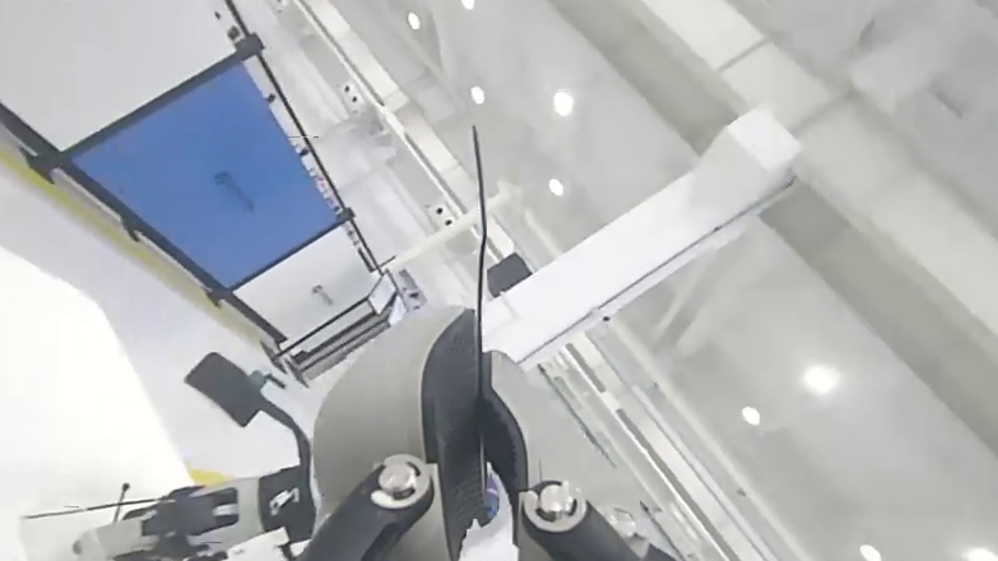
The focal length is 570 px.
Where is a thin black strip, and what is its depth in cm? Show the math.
Position in the image: (246, 46)
Edge pixels: (58, 157), (259, 39)
Apparent span = sqrt((259 - 58)^2 + (157 - 39)^2) = 233 px
Actual span ≈ 98.1 cm
Distance = focal length * actual span / apparent span = 570 * 98.1 / 233 = 240.0 cm
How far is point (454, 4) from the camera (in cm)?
459.3
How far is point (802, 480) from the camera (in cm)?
399.9
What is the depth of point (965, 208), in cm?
232.7
